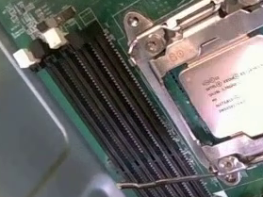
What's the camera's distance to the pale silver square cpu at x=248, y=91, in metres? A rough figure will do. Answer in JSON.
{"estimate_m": 0.16}
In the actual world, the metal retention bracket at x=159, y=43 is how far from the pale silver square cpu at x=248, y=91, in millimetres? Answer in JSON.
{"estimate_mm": 44}
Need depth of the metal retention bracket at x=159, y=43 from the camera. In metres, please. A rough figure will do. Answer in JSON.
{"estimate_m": 0.16}
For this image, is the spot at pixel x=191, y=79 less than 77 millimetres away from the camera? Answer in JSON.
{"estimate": false}
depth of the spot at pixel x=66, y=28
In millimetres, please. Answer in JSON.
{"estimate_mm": 182}
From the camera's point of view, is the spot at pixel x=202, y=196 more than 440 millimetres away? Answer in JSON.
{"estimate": false}
